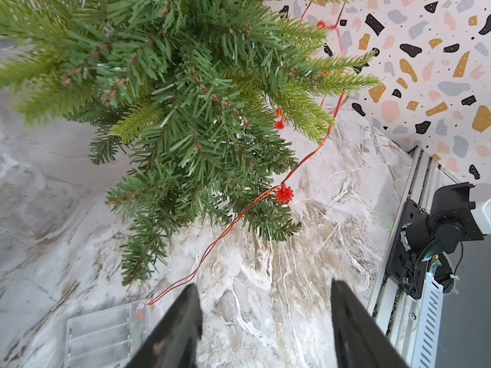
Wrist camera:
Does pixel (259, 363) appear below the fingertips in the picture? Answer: Yes.
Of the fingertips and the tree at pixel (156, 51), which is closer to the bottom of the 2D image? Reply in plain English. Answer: The fingertips are nearer the bottom of the 2D image than the tree at pixel (156, 51).
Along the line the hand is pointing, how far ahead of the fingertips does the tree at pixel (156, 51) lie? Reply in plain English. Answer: Depth-wise, along the approach, the tree at pixel (156, 51) lies in front of the fingers by 10.9 cm.
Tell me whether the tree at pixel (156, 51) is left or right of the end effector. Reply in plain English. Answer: The lateral correction needed for the tree at pixel (156, 51) is to the left.
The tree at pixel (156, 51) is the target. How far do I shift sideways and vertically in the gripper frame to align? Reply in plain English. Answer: Aligning the claw with the tree at pixel (156, 51) in the end effector's frame takes 6.9 cm left and 6.3 cm up.
